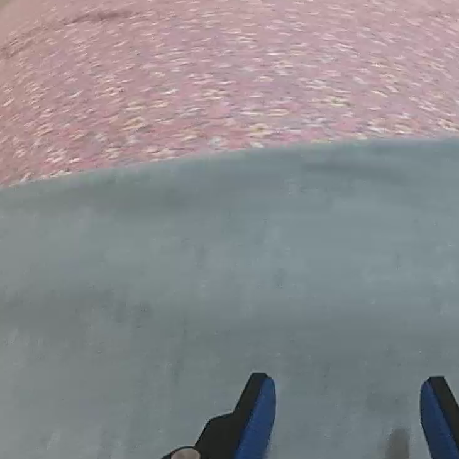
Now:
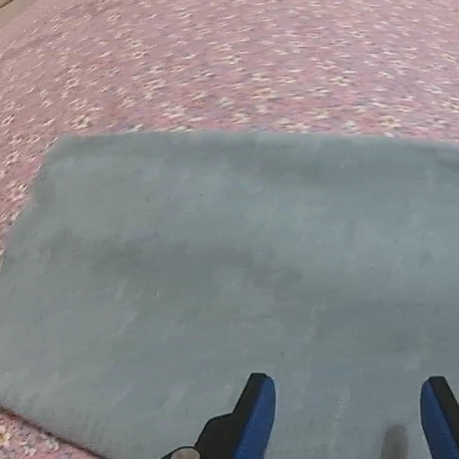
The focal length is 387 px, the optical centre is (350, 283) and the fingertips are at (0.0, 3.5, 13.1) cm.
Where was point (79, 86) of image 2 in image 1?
out of view
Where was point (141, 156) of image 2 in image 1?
[23, 207]
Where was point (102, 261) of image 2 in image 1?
[0, 311]
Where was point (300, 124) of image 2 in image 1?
[165, 149]
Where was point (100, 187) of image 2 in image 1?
out of view
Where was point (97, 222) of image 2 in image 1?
out of view
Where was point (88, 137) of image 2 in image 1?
out of view
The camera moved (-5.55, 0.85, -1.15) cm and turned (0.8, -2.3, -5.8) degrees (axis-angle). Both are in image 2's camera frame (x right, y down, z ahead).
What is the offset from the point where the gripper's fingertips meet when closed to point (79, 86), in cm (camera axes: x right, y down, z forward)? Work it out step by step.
In image 1: out of view, so can't triangulate
Depth by eye ≈ 18.3 cm
Right of the camera ≈ -17.8 cm
Down from the camera ≈ -12.9 cm
Offset = (right, down, depth) - fingertips = (-17.8, -12.9, 18.3) - (0.0, 3.5, 13.1) = (-17.8, -16.4, 5.2) cm
Is that point where the fingertips would close? no
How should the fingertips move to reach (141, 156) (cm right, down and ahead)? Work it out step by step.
In image 1: (23, 207)
Lens distortion: too large to triangulate
Depth by eye ≈ 16.6 cm
Right of the camera ≈ -10.5 cm
Down from the camera ≈ -6.4 cm
Offset = (right, down, depth) - fingertips = (-10.5, -6.4, 16.6) - (0.0, 3.5, 13.1) = (-10.5, -9.9, 3.5) cm
Is that point where the fingertips would close? no
